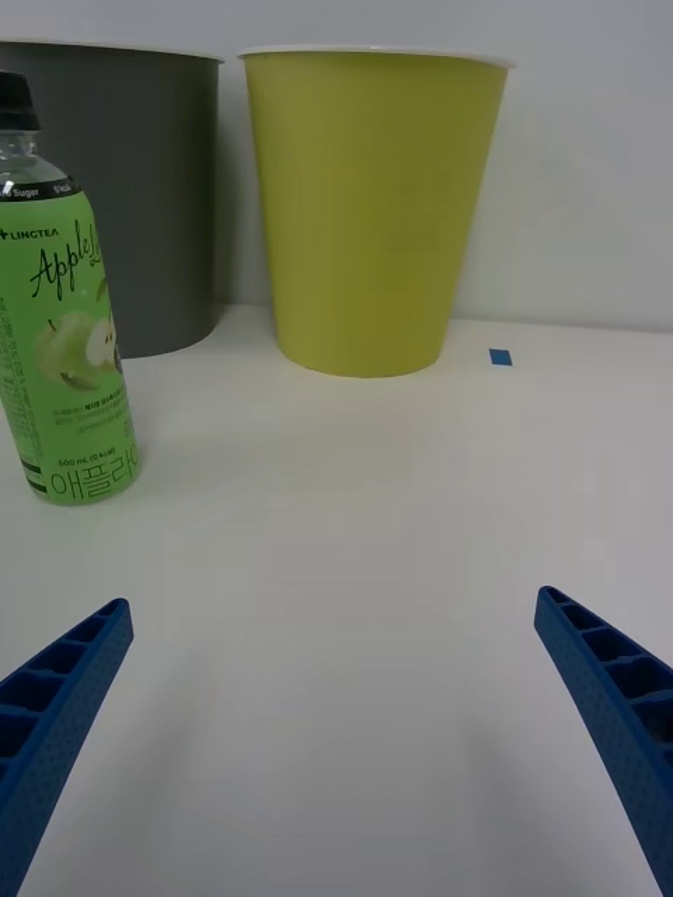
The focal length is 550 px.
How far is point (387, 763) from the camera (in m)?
0.199
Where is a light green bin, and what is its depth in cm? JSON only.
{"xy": [370, 205], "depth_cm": 38.9}
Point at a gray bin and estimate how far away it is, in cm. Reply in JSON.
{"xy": [135, 191], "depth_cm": 41.9}
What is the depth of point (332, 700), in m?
0.219
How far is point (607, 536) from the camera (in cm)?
30.9
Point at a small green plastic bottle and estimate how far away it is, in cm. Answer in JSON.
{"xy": [59, 323], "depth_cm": 26.1}
